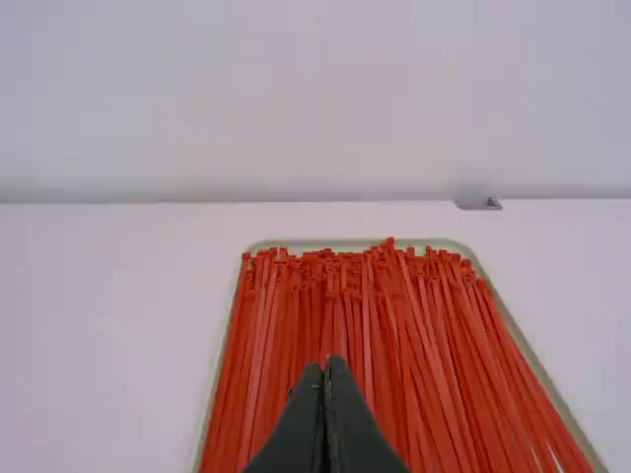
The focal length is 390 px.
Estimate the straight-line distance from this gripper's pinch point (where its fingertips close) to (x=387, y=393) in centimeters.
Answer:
21.2

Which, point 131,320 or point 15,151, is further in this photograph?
point 15,151

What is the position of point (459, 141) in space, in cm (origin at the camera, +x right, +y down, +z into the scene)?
(19.5, -14.2, 55.1)

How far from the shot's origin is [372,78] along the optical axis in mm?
501

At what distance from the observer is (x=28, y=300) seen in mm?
375

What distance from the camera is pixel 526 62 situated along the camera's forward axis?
497 mm

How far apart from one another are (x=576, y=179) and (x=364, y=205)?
337 millimetres

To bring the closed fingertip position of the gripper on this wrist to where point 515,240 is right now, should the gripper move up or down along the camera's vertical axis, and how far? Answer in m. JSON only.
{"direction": "up", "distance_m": 0.034}

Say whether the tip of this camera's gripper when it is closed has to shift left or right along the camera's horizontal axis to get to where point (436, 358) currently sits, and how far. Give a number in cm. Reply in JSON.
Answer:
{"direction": "right", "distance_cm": 9.2}

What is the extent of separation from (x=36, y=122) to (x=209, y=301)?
373 millimetres

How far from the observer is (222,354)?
1.049 ft

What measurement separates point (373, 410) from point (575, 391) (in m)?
0.166

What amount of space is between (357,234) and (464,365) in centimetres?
22.5

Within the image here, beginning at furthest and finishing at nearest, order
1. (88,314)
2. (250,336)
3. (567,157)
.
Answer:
(567,157), (88,314), (250,336)

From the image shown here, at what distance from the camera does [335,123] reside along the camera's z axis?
53.2 centimetres

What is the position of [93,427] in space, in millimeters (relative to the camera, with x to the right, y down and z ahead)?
(-162, 132, 268)

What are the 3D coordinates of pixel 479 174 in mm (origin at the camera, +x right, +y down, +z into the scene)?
(235, -99, 580)

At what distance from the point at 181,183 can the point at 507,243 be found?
17.95 inches

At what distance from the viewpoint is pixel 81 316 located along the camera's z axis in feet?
1.170

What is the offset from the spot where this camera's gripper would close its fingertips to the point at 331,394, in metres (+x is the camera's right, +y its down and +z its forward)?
(0.001, -0.005, -0.022)

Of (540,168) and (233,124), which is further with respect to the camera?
(540,168)

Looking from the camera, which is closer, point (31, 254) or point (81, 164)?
point (31, 254)

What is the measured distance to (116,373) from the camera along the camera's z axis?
30.5 centimetres

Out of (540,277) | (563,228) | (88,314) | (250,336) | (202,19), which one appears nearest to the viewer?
(250,336)

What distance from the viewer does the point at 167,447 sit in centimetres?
25.6

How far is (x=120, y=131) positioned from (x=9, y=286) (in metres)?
0.241

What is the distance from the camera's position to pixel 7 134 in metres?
0.517
